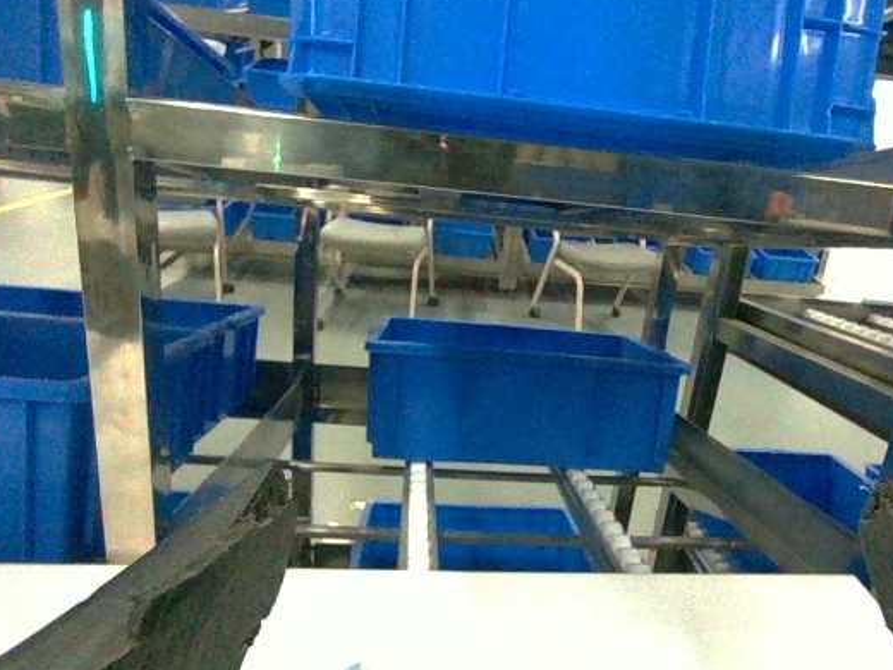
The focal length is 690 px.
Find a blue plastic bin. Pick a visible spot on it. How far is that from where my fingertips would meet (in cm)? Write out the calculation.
Where the fingertips would meet: pixel (578, 488), depth: about 10.1 cm
Blue plastic bin: pixel (574, 399), depth: about 101.6 cm
Forward = object depth - fingertip depth = 101.6 - 10.1 = 91.5 cm
Right of the fingertips: about 7.5 cm
Down from the fingertips: about 7.5 cm
Straight-line distance = sqrt(forward^2 + right^2 + down^2) = sqrt(91.5^2 + 7.5^2 + 7.5^2) = 92.1 cm
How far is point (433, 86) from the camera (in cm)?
44.1
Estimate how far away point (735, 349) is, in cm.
119.3
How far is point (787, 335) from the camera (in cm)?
109.5
